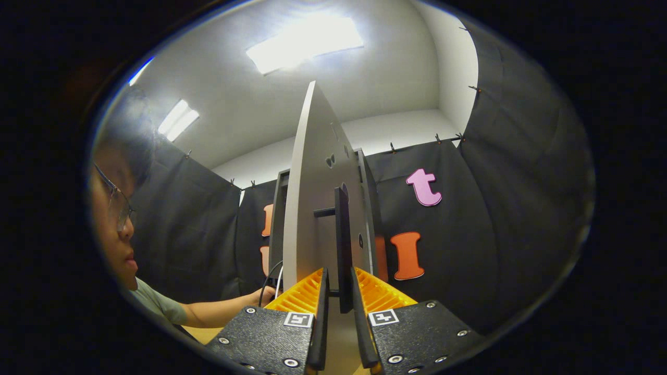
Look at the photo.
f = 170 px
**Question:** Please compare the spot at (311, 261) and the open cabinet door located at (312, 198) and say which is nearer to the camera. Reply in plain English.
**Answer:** The closer one is the spot at (311, 261).

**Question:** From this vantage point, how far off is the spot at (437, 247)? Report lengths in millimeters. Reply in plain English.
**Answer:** Roughly 720 millimeters from the viewpoint.

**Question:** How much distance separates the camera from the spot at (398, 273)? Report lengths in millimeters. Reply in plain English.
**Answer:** 748 millimeters, roughly.

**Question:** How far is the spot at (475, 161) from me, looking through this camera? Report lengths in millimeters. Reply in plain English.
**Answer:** Estimated at 751 millimeters.

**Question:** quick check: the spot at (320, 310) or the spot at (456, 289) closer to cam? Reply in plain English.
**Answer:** That's the spot at (320, 310).

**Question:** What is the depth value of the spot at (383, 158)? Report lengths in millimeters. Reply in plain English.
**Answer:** Looks like 1124 millimeters.

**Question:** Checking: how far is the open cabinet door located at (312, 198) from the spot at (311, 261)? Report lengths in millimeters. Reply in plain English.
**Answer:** That's roughly 76 millimeters.

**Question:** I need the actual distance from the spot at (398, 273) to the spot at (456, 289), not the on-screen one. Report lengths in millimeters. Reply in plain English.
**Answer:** Approximately 368 millimeters.

